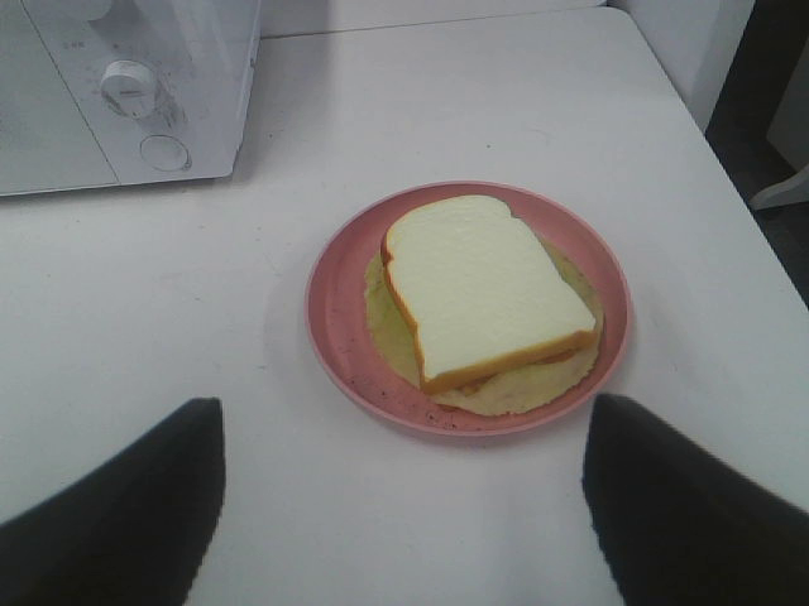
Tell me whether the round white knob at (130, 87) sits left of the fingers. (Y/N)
Y
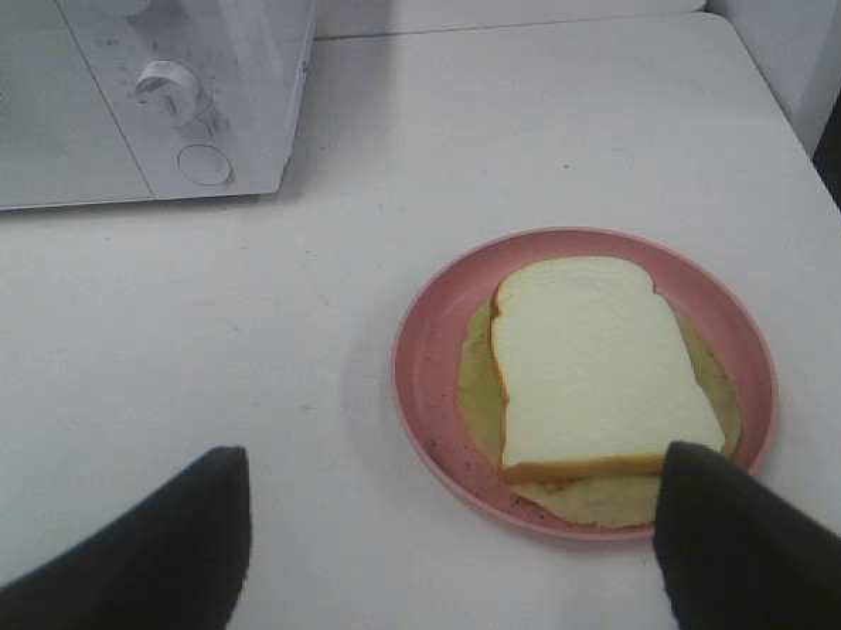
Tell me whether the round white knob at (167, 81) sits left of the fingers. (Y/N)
Y
